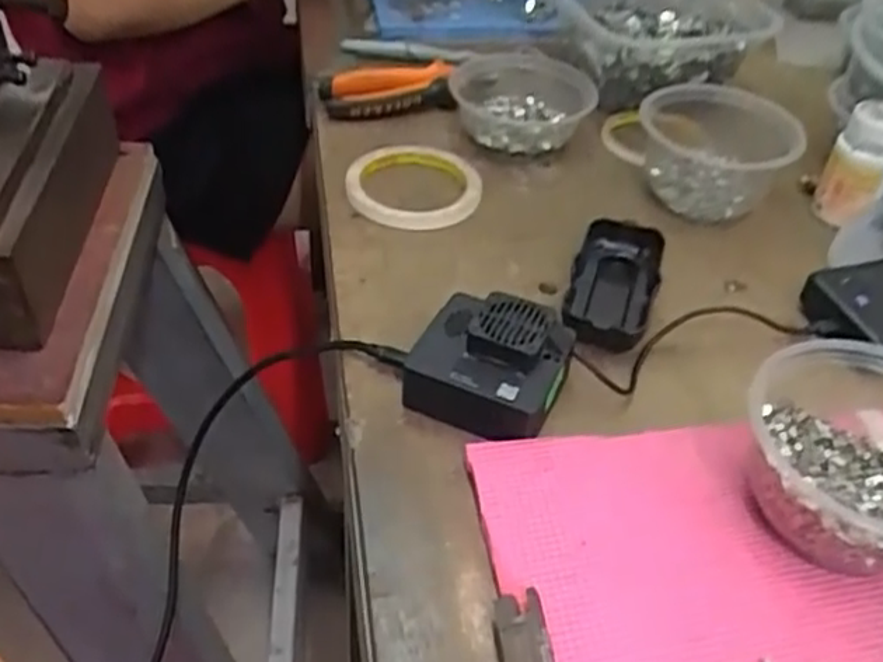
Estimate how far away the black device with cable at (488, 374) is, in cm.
46.8
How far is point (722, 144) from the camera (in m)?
0.603
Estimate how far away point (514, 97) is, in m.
0.669
